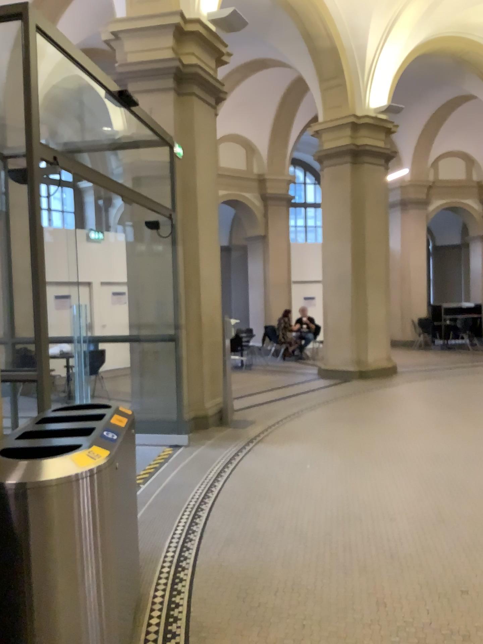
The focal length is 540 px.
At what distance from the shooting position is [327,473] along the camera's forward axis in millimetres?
4664

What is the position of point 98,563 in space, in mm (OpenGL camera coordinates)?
(-523, -882, -1970)

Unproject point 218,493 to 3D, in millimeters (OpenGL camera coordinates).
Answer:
(-186, -1363, -4285)

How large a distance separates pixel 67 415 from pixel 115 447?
0.34 metres

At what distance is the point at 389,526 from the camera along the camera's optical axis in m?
3.60

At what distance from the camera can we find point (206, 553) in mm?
3281

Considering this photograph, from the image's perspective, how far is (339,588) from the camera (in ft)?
9.38

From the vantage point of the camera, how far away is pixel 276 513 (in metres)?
3.86

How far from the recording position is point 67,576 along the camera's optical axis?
1.85m

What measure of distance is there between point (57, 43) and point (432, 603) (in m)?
3.91

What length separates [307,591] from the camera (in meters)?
2.84

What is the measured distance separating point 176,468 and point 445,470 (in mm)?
2344

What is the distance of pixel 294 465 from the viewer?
4891 mm

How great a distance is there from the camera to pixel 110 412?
8.83ft

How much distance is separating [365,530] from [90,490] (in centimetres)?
223

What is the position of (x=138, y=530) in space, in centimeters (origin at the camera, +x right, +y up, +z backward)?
(-69, -140, -361)
